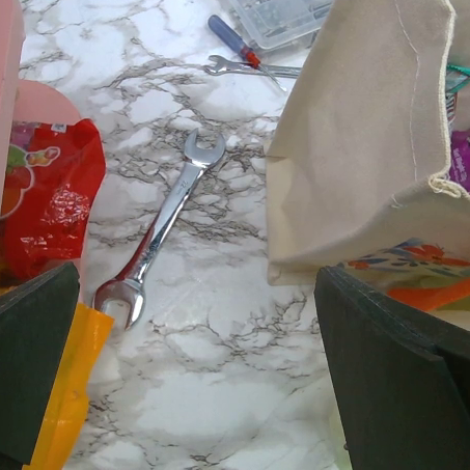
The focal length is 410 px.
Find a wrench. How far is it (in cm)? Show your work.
Position in the image: (123, 288)
Edges: (118, 302), (198, 147)
Size in pixels = sqrt((198 - 118)**2 + (302 - 147)**2) = 174 px
True size ~ 17.7 cm
Depth = focal length * true size / size in pixels = 410 * 17.7 / 174 = 41.7 cm
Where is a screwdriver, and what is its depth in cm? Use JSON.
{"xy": [218, 26], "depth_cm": 47.7}
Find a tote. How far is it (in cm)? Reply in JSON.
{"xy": [375, 97], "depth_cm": 21.8}
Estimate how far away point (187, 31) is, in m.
0.485
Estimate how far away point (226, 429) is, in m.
0.349
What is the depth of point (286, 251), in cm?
36.6
